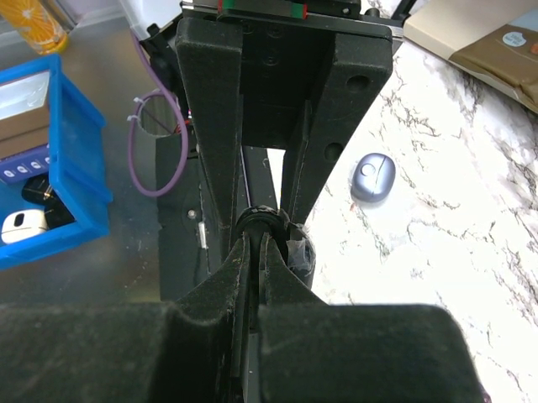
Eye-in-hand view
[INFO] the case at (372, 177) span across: 5 cm
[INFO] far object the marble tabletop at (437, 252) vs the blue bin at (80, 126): the blue bin
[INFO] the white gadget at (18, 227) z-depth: 40 cm
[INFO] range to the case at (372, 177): 39 cm
